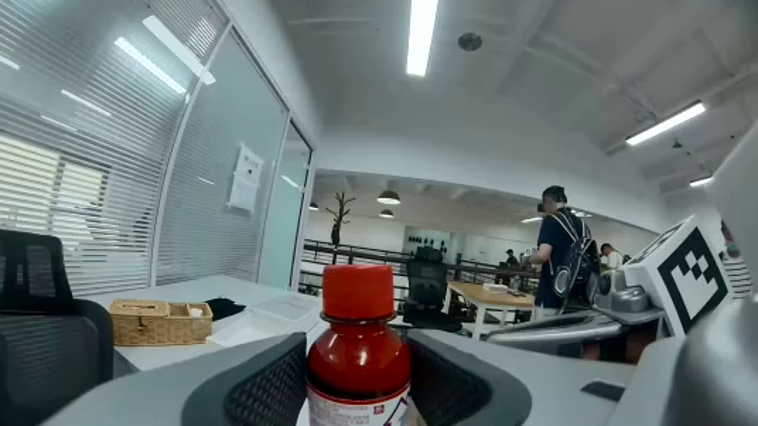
how wide would u say the smooth plastic cap is
Give it in millimeters. Answer: ~28 mm.
What's the distance from my viewpoint to the smooth plastic cap? Give it in millimeters. Answer: ~77 mm.
Quick one: depth of the bottle? Give it in millimeters. Answer: ~70 mm.
